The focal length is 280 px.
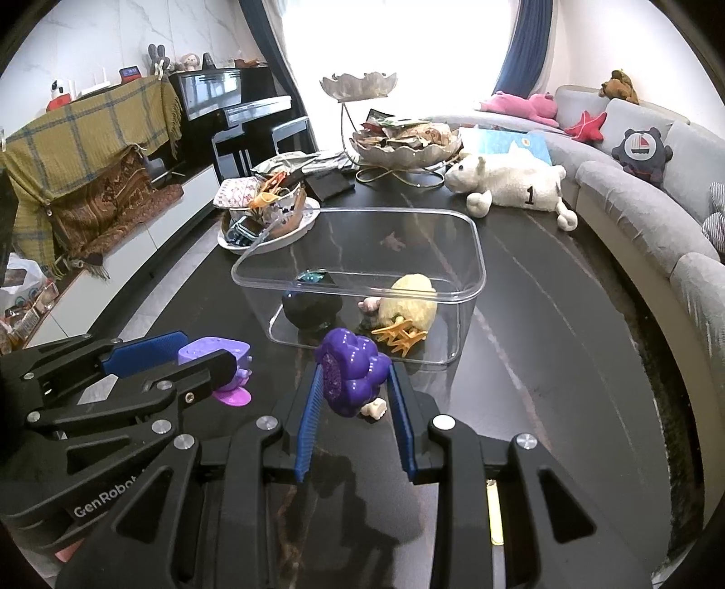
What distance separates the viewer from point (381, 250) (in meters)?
0.354

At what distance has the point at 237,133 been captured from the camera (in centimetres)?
180.5

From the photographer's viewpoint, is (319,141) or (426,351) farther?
(319,141)

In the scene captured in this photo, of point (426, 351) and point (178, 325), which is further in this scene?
point (178, 325)

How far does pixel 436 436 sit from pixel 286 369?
0.757ft

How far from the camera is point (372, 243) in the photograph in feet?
1.149

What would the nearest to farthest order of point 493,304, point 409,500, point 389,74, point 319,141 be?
point 409,500
point 493,304
point 389,74
point 319,141

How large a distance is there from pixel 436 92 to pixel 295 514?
2891mm

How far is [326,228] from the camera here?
0.351 m

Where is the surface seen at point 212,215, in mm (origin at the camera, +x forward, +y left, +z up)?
(1684, 978, 545)

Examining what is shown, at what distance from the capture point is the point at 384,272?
37.4 cm

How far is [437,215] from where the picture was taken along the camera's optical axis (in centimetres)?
29.9

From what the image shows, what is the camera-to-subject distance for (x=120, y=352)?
0.347ft

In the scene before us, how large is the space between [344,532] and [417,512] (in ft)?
0.188

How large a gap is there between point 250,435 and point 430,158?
613 millimetres

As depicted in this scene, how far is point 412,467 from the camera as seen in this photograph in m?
0.063

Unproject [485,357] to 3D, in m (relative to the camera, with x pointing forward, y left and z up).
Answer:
(0.256, -0.132, -0.063)

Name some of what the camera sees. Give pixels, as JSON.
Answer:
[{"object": "plaid blanket", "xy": [91, 132]}, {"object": "upright piano", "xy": [227, 104]}]
